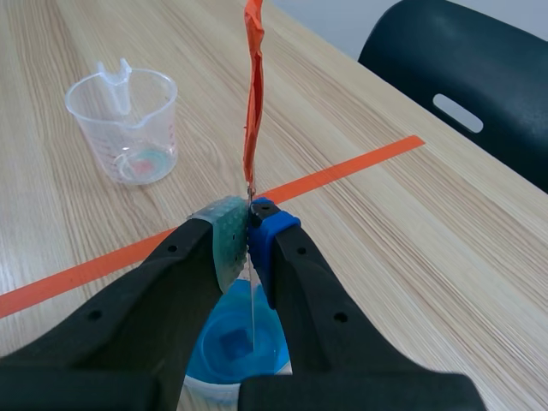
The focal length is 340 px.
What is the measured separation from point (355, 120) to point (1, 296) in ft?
1.358

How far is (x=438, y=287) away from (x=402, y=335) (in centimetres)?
6.1

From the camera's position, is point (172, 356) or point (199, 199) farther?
point (199, 199)

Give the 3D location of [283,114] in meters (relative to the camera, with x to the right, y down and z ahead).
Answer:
(0.006, -0.118, 0.444)

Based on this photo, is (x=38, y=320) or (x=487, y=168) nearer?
(x=38, y=320)

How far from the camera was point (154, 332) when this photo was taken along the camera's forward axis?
0.243 ft

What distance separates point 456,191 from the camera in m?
0.375

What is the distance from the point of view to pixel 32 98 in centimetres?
42.2

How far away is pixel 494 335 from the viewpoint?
0.883 feet

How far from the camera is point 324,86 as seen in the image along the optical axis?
0.496 meters

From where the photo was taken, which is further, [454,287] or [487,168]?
[487,168]

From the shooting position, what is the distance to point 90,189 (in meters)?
0.334

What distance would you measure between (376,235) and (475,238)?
0.337 feet

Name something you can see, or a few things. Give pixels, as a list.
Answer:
- blue solution (233, 345)

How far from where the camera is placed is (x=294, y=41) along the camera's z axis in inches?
23.22

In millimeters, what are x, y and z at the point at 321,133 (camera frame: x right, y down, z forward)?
(53, -89, 423)

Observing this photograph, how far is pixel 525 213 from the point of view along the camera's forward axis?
36.1 cm

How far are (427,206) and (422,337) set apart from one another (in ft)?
0.475
